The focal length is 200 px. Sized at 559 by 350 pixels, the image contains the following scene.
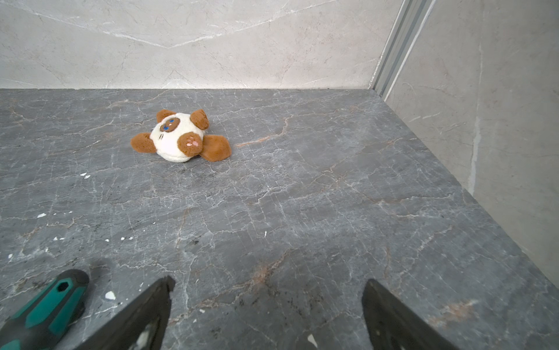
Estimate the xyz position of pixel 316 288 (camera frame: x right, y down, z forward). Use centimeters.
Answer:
(4.0, 9.2, 16.8)

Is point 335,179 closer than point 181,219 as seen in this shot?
No

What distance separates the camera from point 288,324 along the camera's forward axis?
0.151 metres

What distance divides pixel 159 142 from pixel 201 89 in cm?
20.1

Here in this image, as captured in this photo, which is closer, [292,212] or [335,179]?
[292,212]

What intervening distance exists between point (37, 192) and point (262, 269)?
26.1cm

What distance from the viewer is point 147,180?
0.766 feet

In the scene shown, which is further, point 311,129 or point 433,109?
point 433,109

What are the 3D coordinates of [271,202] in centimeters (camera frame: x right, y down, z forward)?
(0.2, 3.0, 22.2)

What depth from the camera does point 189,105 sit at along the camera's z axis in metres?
0.345

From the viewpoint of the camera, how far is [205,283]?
0.166 metres

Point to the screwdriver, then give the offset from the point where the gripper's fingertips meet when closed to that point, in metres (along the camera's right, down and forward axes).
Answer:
[45, 312], offset (-0.146, 0.034, 0.034)

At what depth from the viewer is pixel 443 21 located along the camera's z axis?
12.35 inches

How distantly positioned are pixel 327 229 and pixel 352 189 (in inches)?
2.54

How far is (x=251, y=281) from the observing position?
169 mm

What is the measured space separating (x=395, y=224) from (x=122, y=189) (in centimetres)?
30.5

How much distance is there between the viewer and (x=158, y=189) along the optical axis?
22.6 cm

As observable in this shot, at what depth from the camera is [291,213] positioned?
0.700 feet
